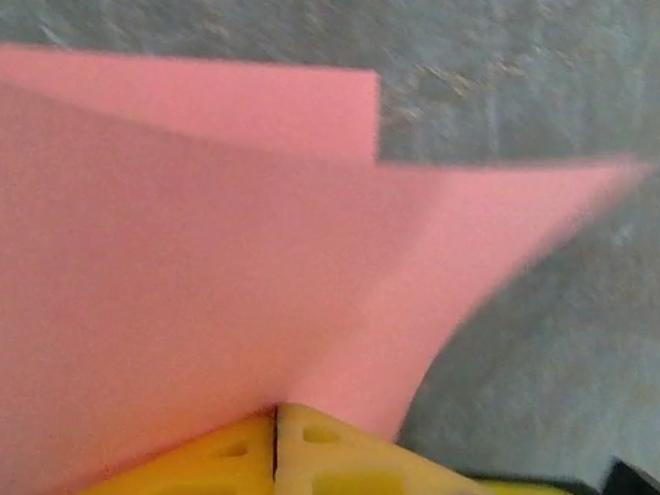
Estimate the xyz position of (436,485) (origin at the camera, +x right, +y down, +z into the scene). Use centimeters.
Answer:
(1.2, 2.7, 6.8)

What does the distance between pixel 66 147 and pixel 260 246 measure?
3.8 cm

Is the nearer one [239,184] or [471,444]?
[239,184]

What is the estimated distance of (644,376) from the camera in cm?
34.3

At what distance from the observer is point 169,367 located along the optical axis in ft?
0.286

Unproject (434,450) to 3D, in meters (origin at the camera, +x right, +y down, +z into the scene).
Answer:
(0.028, 0.055, 0.163)

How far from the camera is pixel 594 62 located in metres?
0.225

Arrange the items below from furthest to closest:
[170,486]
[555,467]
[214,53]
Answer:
[555,467], [214,53], [170,486]

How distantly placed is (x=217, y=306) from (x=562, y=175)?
159 mm

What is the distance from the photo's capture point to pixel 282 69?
10.0cm

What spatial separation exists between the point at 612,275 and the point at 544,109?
11.4cm

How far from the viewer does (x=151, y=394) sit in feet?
0.280

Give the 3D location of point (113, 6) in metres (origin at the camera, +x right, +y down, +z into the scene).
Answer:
(-0.030, -0.033, 0.076)

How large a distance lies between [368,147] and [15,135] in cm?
7.2

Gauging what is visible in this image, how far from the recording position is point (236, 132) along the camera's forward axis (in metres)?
0.093

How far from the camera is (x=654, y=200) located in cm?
31.7

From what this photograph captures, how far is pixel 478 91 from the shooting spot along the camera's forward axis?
15.8 centimetres

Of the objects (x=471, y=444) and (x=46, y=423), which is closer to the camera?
(x=46, y=423)

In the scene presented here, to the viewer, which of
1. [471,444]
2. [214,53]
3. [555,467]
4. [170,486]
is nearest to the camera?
[170,486]

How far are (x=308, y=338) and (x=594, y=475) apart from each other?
23.6 cm

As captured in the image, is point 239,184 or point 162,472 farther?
point 239,184

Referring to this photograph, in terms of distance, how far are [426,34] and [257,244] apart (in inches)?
2.77

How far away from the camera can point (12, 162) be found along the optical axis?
2.65 inches
